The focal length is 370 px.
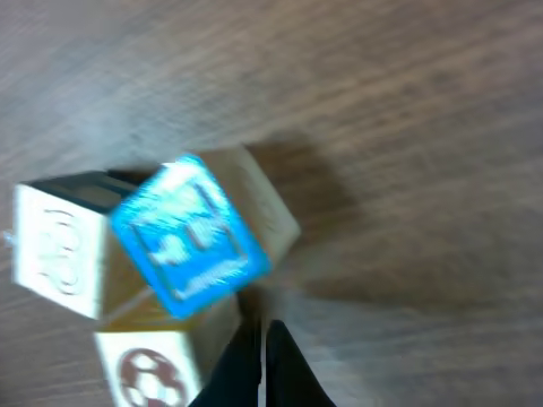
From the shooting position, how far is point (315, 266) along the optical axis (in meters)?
0.10

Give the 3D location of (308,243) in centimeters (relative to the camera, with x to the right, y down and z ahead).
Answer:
(1.0, 1.1, 10.5)

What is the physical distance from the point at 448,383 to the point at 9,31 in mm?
177

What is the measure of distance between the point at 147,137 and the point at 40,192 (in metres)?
0.04

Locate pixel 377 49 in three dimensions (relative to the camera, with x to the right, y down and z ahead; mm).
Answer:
(26, -38, 90)

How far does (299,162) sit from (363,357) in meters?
0.06

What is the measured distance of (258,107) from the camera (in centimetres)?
10.1

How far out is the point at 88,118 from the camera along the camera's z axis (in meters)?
0.12

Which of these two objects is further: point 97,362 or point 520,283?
point 97,362

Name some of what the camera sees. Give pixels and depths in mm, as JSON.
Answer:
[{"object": "pale-faced cube", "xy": [62, 254], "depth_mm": 93}, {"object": "tilted blue-faced cube", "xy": [191, 251], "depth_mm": 82}]

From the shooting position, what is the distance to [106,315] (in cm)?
9.9

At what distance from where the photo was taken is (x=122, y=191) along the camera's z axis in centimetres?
10.6

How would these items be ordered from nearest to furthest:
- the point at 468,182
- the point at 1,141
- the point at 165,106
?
1. the point at 468,182
2. the point at 165,106
3. the point at 1,141

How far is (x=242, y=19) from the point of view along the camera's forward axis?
9.8cm

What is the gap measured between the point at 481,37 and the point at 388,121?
0.03 metres

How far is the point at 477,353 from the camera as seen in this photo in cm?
9.6

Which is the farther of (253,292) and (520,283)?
(253,292)

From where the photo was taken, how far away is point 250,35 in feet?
0.32
